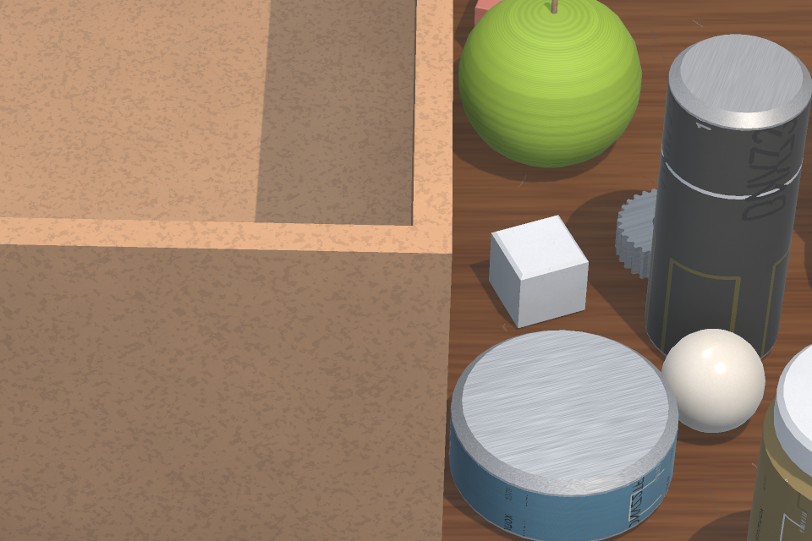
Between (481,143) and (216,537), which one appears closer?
(216,537)

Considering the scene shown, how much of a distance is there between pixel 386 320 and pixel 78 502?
0.470 feet

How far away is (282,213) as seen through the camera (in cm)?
125.7

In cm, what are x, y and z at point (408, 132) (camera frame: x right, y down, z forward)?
(0.1, -5.9, 129.4)

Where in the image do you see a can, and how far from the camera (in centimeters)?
(726, 190), 112.7 centimeters

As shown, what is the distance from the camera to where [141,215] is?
1254 millimetres

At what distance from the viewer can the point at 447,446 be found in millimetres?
1167

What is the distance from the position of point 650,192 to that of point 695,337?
0.360 ft

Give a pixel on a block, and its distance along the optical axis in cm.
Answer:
[538, 271], 119.6 cm

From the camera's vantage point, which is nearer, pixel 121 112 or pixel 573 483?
pixel 573 483

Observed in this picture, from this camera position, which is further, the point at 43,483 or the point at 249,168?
the point at 249,168

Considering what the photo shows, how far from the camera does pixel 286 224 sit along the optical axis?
3.302 ft

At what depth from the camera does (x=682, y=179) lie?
3.725 ft

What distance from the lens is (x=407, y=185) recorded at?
127.0cm

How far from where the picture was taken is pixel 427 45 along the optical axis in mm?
1075

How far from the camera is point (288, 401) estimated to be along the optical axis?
1.047 meters

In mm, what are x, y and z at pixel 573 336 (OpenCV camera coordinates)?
(64, 25, 1162)

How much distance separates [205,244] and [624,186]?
0.320m

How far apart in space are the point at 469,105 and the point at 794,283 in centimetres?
15.2
